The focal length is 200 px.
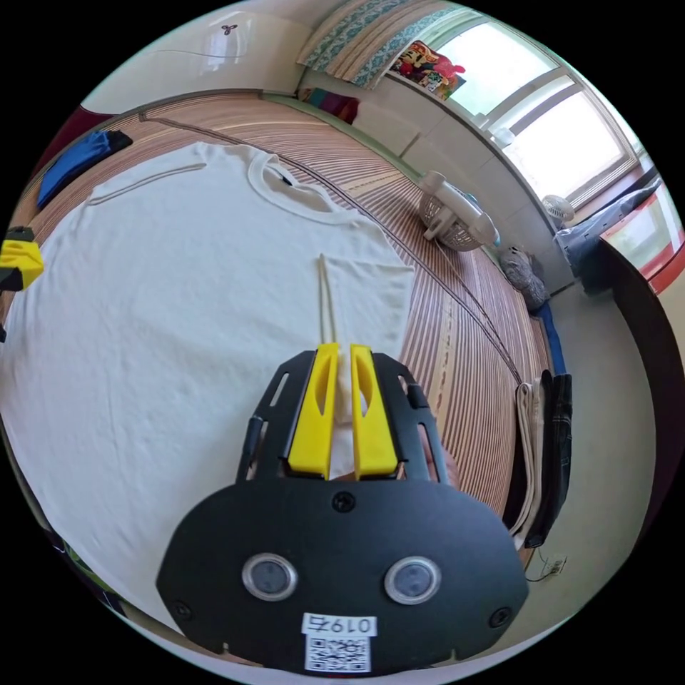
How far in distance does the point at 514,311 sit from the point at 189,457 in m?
1.624

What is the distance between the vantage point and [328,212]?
1.290ft

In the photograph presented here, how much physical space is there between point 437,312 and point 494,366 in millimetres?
318

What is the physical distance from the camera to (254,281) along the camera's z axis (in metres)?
0.273

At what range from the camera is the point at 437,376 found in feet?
1.297

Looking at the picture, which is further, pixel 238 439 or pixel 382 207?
pixel 382 207

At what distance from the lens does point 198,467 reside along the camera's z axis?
0.167m

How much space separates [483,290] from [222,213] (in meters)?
1.031

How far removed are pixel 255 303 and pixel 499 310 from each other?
110.2 centimetres

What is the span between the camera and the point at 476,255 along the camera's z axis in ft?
3.337

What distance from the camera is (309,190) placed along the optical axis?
1.233 feet

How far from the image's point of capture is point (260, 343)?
25.1 centimetres

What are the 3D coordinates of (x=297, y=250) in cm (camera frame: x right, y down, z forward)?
(-8.2, -16.9, 32.7)

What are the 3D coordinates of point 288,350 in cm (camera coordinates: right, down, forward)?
(-7.5, 0.6, 26.5)

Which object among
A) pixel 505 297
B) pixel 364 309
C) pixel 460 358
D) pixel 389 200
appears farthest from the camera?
pixel 505 297

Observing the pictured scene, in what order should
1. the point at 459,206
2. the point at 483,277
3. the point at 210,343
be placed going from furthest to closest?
the point at 483,277 > the point at 459,206 > the point at 210,343

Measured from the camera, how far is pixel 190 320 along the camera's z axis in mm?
214

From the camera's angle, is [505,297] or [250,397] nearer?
[250,397]

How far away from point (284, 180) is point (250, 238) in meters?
0.213

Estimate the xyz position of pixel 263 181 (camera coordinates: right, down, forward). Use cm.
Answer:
(-18.2, -37.2, 34.0)

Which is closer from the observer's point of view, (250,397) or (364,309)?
(250,397)

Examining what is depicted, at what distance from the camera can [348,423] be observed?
25.8 cm

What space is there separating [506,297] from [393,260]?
1.156 meters
